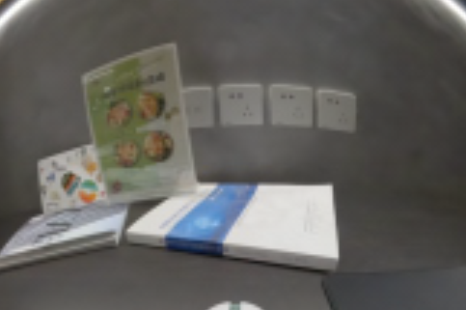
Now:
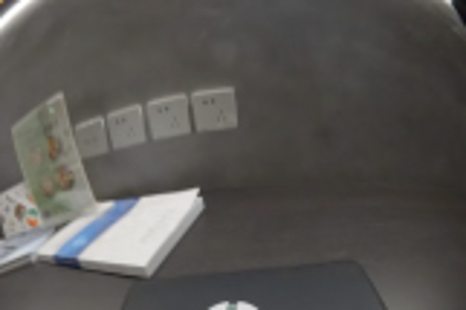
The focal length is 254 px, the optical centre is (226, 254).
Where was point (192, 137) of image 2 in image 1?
[311, 131]
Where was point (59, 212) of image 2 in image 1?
[138, 188]
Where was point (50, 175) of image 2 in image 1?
[136, 139]
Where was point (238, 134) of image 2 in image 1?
[353, 138]
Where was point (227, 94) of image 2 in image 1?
[350, 98]
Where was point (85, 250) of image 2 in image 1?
[226, 233]
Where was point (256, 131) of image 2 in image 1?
[367, 140]
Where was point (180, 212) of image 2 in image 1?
[327, 206]
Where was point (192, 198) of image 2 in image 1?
[329, 193]
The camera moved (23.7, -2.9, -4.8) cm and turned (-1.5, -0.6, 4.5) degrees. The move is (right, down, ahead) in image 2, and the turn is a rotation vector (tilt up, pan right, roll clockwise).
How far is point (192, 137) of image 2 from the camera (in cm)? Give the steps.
In image 1: (311, 131)
Lens distortion: too large to triangulate
Depth by eye ≈ 50.8 cm
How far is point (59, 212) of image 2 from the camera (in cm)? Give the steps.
In image 1: (138, 188)
Lens distortion: too large to triangulate
Depth by eye ≈ 53.6 cm
